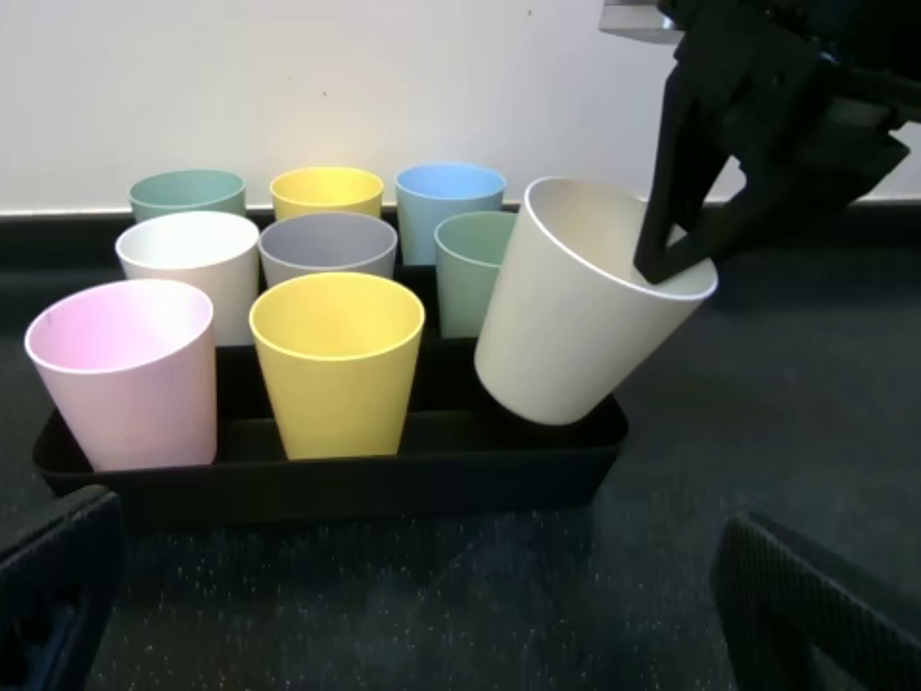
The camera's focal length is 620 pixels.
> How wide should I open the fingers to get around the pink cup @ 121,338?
68 mm
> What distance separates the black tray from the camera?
259 mm
